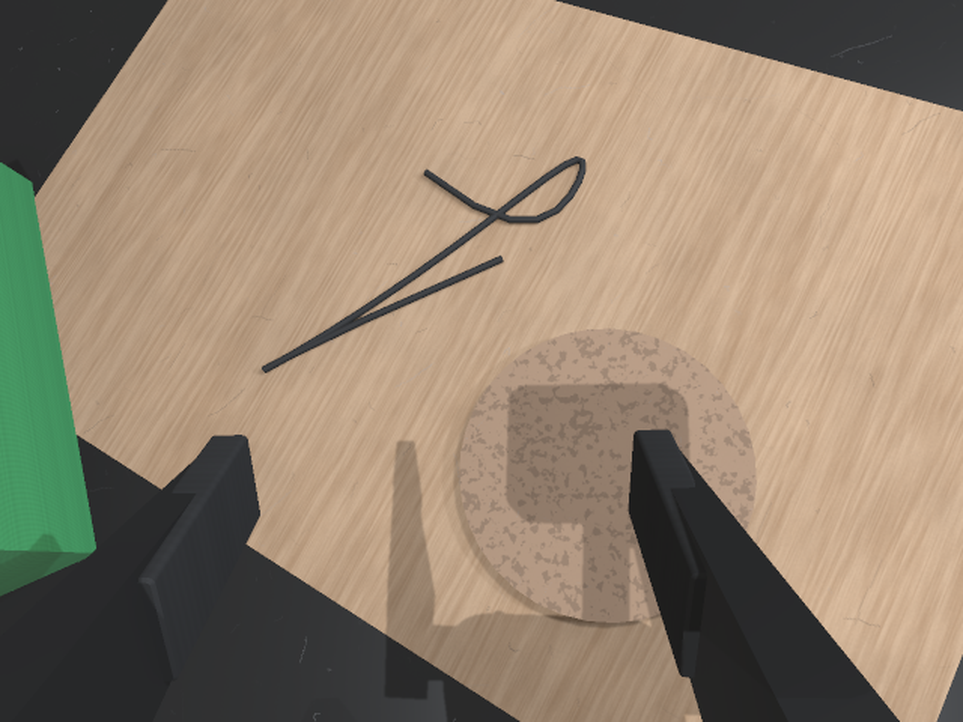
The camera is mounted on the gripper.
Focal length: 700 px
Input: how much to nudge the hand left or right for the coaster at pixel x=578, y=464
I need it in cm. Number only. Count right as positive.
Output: +4.2
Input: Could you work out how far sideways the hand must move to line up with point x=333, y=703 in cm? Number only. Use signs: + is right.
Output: -4.7
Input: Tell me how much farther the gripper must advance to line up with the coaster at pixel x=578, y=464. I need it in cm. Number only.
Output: 10.5
